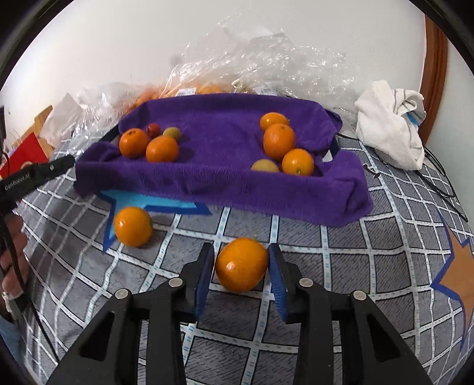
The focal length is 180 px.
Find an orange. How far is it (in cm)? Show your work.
Location: (241, 264)
Edge pixels: (222, 248), (260, 281)
Size in the image = √((260 − 222)² + (281 − 248)²) = 50 px
True size ≈ 3.0 cm
Distance from the camera = focal length × true size ÷ size in the image = 180 × 3.0 ÷ 50 = 10.8 cm
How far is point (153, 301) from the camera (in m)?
0.06
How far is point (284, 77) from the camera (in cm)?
30.4
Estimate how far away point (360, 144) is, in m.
0.22
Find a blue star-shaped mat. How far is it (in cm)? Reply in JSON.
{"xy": [166, 204], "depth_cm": 16.6}
